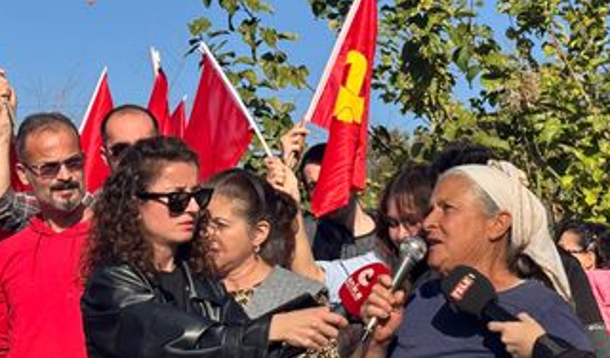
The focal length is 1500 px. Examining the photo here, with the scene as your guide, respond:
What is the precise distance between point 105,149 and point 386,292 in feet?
9.57

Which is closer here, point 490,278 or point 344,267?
point 490,278

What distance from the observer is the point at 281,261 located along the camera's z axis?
631 cm

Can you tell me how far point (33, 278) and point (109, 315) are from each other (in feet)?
5.00

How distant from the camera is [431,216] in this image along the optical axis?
4.67 metres

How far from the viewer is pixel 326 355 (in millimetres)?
5764

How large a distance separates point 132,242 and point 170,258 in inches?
6.6

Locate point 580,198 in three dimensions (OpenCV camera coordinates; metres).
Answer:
(1.52, 0.11, 8.32)

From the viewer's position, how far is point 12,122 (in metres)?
7.04

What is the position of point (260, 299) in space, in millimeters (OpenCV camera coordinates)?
(-170, 459, 5692)

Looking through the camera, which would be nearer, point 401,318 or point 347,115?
point 401,318

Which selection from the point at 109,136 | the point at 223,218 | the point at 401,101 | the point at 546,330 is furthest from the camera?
the point at 401,101

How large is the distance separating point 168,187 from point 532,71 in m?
4.30

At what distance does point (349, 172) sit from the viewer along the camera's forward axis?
7.44 meters

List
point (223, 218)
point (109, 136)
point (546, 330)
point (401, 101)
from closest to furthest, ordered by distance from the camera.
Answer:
point (546, 330), point (223, 218), point (109, 136), point (401, 101)

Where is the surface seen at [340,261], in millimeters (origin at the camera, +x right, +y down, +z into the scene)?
(167, 393, 7121)

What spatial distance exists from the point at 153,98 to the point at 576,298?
4826mm

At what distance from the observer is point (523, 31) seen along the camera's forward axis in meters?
8.71

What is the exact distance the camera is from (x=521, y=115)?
327 inches

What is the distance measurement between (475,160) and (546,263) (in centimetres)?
87

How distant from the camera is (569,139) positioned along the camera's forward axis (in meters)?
8.33

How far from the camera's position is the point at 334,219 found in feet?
25.6

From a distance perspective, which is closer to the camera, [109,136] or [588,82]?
[109,136]
